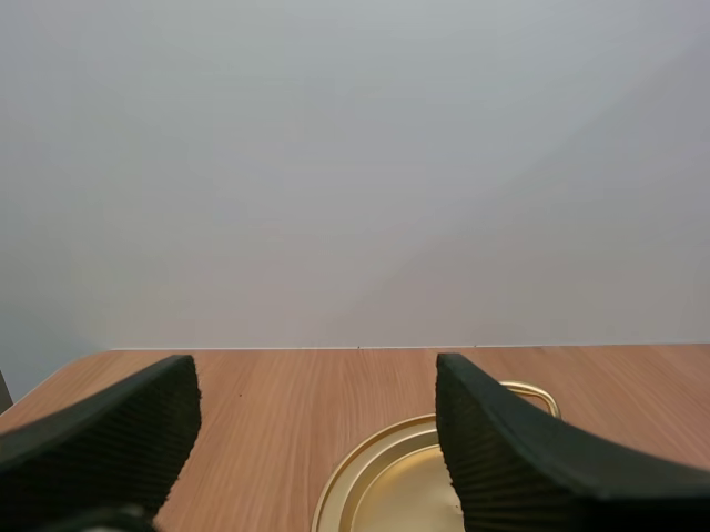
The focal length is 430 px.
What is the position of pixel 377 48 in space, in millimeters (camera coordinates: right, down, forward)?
(14, -205, 404)

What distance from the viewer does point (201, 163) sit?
0.448 m

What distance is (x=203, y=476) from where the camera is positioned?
332mm

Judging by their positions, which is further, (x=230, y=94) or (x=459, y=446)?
(x=230, y=94)

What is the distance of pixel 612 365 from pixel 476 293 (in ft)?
0.541

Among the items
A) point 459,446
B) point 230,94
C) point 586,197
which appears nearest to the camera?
point 459,446

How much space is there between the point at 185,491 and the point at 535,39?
0.489 m

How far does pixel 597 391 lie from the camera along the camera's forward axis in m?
0.424

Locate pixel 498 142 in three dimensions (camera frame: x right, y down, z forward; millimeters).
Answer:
(138, -125, 438)

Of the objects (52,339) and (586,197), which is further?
(52,339)

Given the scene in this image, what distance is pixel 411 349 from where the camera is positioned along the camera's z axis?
514 mm

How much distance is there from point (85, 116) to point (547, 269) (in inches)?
20.29

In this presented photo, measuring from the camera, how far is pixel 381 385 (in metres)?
0.446

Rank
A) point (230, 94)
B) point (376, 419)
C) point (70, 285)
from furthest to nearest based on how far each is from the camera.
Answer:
point (70, 285) > point (230, 94) > point (376, 419)

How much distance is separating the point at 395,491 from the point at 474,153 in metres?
0.332

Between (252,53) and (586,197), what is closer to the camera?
(252,53)

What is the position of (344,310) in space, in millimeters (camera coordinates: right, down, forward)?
(-22, 54, 506)

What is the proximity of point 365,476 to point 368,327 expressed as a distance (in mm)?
274

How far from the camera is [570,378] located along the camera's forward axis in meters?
0.446

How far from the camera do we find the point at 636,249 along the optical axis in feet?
1.565

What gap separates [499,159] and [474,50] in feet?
0.354

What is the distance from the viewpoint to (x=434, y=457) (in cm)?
25.4

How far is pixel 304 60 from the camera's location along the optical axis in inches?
16.11
